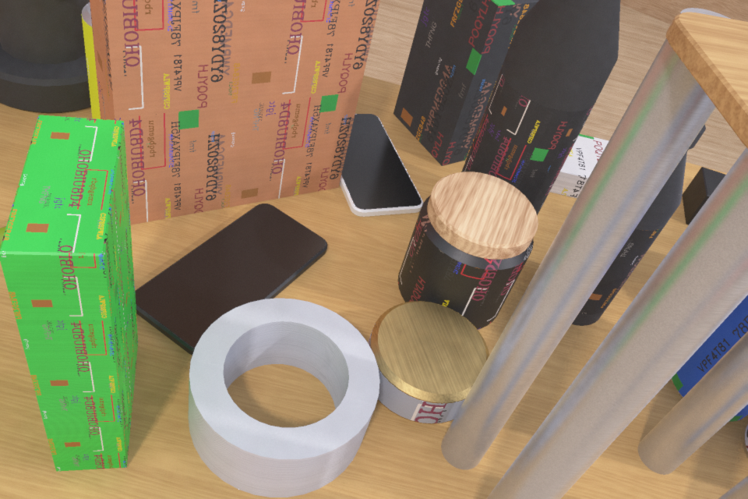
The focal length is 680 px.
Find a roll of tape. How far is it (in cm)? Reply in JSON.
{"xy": [263, 446], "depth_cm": 37.2}
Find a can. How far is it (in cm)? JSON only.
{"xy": [426, 360], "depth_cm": 45.3}
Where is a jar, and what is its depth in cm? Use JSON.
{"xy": [469, 245], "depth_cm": 45.8}
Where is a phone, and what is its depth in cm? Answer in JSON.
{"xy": [375, 172], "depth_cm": 62.6}
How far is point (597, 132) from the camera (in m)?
2.59
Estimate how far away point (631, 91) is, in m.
2.89
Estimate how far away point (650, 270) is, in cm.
62.2
